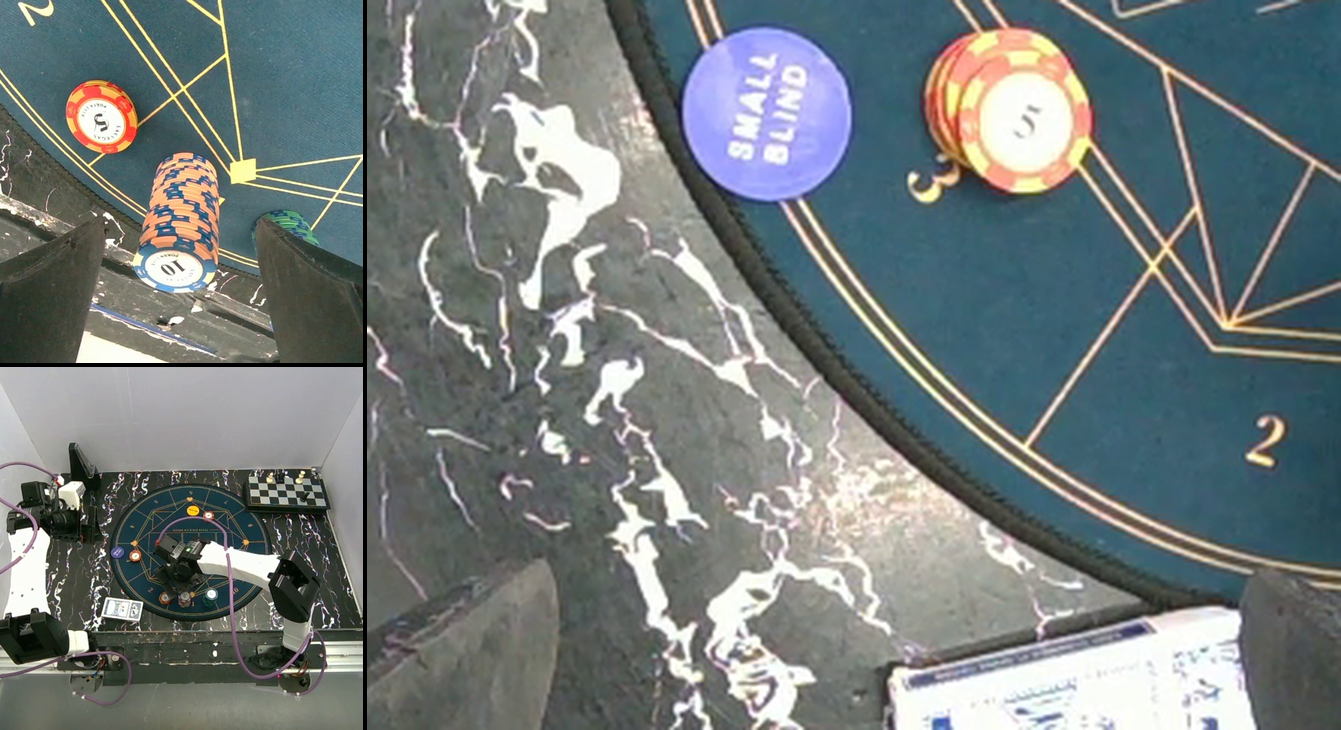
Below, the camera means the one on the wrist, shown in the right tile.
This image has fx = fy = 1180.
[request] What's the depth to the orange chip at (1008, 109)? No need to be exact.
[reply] About 34 centimetres from the camera.
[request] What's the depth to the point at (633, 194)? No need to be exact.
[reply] About 35 centimetres from the camera.
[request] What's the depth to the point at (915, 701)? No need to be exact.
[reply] About 36 centimetres from the camera.
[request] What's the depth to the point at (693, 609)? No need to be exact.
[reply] About 36 centimetres from the camera.
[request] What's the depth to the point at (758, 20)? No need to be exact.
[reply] About 34 centimetres from the camera.
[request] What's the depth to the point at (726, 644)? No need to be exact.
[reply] About 37 centimetres from the camera.
